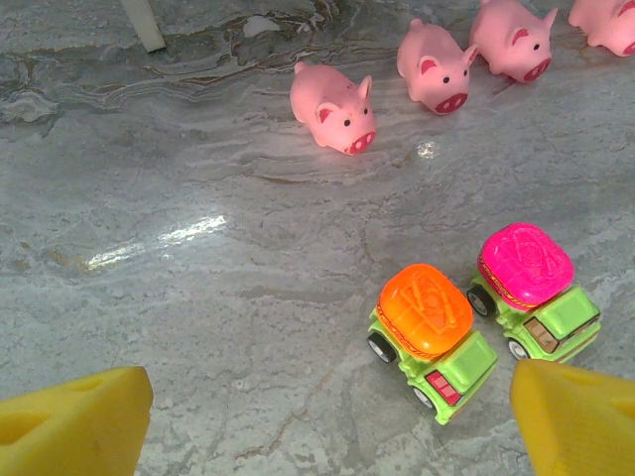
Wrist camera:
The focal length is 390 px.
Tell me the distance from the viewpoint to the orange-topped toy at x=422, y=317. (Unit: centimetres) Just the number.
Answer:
12.4
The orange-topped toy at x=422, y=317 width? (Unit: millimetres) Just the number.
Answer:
44
